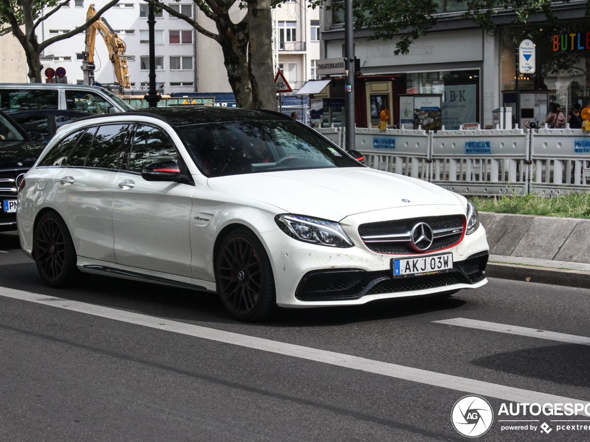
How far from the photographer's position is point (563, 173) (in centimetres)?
1134

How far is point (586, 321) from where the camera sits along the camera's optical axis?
6.72 meters

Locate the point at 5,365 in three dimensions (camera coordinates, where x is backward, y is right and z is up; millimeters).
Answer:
(-5548, -1744, -872)

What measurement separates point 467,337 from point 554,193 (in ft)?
18.7

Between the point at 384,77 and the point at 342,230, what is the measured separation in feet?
70.0

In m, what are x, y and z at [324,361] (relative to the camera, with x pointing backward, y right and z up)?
(-5.45, 0.17, -0.83)

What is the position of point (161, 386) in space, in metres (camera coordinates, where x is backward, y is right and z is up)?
(-5.01, -0.73, -0.90)

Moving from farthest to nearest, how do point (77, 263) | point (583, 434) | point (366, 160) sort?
point (366, 160) > point (77, 263) > point (583, 434)

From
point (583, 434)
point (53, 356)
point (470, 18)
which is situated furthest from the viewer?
point (470, 18)

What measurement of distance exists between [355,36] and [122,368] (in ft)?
89.5

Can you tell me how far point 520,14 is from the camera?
19.6 meters

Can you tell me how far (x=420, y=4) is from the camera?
2189 centimetres

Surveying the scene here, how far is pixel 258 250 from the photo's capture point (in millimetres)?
6341

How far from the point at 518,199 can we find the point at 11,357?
255 inches

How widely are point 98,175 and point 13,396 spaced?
3.33 m

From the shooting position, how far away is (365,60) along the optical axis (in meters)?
31.6

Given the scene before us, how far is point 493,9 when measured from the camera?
23.6m

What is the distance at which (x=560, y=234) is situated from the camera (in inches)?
358

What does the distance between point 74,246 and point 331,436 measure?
4647 millimetres

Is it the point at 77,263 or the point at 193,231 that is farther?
the point at 77,263

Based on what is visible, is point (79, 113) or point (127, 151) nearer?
point (127, 151)

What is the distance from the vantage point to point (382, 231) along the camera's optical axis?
6299 mm

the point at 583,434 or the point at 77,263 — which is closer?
the point at 583,434
